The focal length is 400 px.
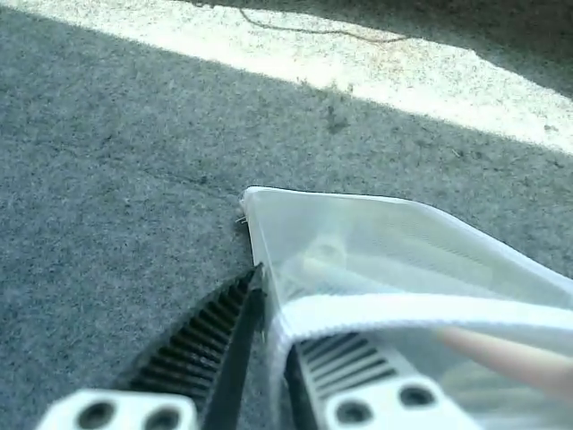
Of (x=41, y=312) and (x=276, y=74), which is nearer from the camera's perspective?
(x=41, y=312)

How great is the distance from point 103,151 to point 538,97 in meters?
0.355

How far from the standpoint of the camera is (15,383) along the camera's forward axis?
262mm

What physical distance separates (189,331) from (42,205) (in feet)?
0.874

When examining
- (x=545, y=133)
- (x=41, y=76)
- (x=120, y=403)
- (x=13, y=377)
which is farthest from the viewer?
(x=41, y=76)

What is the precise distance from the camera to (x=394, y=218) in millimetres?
272

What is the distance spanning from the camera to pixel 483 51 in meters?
0.352

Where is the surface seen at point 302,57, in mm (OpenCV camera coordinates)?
(14, -135, 353)

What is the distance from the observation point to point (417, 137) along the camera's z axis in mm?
322

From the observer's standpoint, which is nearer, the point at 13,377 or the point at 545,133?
the point at 13,377

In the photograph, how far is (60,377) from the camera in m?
0.264

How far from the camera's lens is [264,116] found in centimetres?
33.1

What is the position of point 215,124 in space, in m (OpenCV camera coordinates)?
(-0.058, -0.072, 0.328)

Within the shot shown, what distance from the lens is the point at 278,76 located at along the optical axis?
34.6 centimetres

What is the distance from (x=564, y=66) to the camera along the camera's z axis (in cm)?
34.4

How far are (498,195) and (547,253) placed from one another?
0.169 feet

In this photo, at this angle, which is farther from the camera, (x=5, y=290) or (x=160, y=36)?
(x=160, y=36)

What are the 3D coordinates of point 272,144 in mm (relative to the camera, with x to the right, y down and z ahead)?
(-11, -55, 322)

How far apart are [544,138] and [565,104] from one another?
40mm

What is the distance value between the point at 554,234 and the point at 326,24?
25.3 cm

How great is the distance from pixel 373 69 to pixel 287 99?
0.079 meters

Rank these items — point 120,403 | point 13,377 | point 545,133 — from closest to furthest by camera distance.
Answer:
point 120,403
point 13,377
point 545,133

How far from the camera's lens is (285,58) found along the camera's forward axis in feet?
1.157
